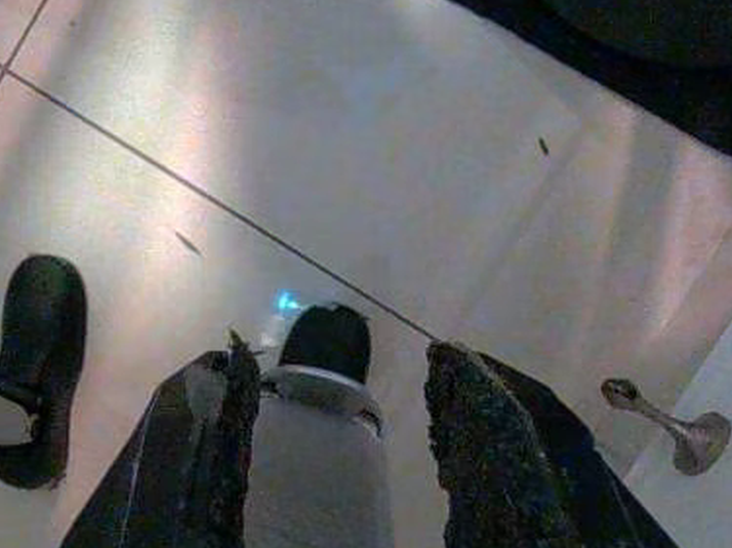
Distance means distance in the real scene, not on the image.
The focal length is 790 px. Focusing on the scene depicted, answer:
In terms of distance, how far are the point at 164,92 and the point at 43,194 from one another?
0.136 metres

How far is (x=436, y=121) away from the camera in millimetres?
660

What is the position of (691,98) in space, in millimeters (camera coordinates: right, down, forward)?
(255, -139, 658)

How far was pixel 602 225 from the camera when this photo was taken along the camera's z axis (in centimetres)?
65.7

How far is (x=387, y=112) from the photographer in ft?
2.167

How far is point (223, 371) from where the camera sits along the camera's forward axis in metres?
0.096

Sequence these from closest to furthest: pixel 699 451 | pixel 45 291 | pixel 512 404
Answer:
pixel 512 404
pixel 699 451
pixel 45 291

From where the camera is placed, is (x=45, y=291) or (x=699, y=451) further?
(x=45, y=291)

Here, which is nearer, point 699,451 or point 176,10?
point 699,451

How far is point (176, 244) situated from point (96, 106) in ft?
0.456

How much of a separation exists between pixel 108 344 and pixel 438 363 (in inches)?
22.83

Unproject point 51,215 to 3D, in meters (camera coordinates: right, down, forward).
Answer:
(-0.269, -0.051, 0.651)

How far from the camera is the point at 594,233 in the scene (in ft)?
2.157

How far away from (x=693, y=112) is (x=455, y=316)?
24.6 centimetres

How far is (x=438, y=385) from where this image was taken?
11.5cm

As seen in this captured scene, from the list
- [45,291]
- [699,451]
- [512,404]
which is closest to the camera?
[512,404]

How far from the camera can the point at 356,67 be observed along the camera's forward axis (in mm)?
661

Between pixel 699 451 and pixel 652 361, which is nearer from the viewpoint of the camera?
pixel 699 451

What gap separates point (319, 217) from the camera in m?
0.656

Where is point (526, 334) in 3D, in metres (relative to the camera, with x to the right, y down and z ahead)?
(0.126, 0.048, 0.652)

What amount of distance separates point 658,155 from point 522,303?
0.159 m

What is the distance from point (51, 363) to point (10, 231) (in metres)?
0.125

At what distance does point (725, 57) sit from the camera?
2.142 feet
